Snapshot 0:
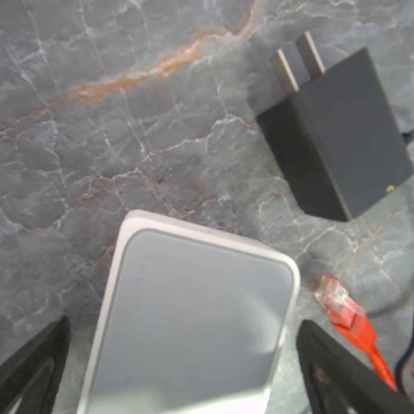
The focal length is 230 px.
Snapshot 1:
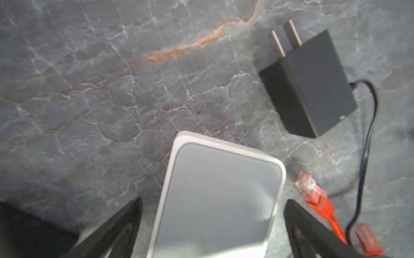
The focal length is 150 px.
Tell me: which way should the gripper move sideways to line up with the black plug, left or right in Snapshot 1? right
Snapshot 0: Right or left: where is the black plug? right
